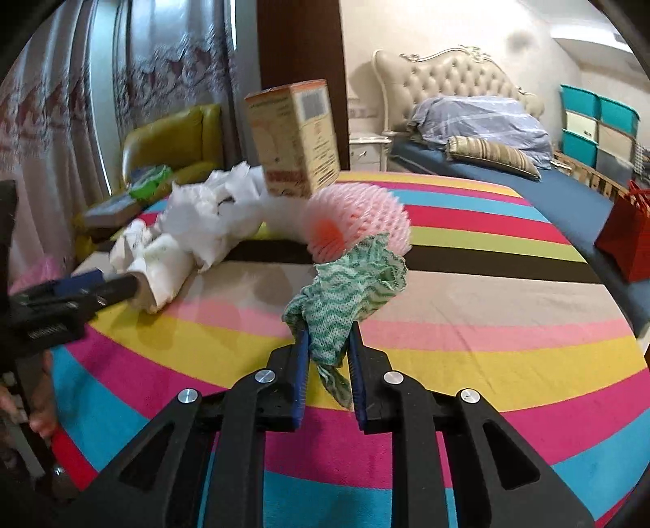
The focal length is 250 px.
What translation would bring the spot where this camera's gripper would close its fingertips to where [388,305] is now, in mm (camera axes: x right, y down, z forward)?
(44, -9, 55)

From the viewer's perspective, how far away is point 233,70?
1225 mm

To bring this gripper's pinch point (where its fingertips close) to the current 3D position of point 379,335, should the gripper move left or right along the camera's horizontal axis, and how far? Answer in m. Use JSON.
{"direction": "right", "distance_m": 0.034}

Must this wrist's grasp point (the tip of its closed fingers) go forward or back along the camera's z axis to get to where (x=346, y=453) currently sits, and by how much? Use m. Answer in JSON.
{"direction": "back", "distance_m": 0.028}

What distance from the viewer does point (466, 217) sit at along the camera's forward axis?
0.294 m

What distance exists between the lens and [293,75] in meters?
0.594

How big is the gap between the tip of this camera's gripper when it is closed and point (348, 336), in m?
0.025

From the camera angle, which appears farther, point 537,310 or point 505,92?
point 505,92

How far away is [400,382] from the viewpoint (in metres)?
0.072

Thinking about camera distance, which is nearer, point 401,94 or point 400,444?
point 400,444

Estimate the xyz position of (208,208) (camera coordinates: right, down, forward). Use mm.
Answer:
(-124, -63, 234)

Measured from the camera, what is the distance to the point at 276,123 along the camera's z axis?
0.168m

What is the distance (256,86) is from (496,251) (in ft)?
5.309

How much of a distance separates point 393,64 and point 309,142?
6.343 feet

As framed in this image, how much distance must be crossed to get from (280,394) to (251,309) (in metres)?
0.127

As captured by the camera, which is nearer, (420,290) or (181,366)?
(181,366)

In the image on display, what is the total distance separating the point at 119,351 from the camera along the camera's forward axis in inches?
5.98

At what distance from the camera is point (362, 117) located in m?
1.688

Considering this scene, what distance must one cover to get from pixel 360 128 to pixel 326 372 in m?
2.017

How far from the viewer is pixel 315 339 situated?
10.6 centimetres

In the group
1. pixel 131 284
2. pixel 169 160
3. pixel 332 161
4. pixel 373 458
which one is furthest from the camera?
pixel 169 160

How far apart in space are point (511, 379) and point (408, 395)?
11.2 centimetres

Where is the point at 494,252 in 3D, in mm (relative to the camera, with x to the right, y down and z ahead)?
(182, -19, 229)

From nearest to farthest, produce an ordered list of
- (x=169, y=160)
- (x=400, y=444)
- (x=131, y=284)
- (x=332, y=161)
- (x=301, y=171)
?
(x=400, y=444) → (x=131, y=284) → (x=301, y=171) → (x=332, y=161) → (x=169, y=160)

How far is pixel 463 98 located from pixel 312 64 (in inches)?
51.97

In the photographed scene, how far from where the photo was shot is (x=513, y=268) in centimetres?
20.4

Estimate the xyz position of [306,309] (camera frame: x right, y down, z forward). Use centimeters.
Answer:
(-1.0, 1.9, 11.4)
